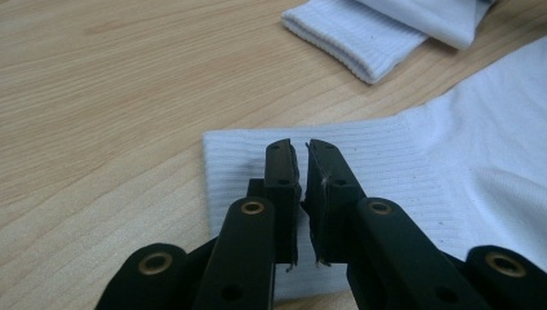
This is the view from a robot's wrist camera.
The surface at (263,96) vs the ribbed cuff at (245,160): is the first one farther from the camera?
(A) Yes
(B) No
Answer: A
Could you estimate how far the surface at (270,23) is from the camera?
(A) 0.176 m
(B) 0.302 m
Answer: A
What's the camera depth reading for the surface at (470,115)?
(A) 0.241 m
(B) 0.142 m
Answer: B
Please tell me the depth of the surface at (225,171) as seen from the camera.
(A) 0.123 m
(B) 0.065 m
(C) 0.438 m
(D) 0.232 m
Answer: A
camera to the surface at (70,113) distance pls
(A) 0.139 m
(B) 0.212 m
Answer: A
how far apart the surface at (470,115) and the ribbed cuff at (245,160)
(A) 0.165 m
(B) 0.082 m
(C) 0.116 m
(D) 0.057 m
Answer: C
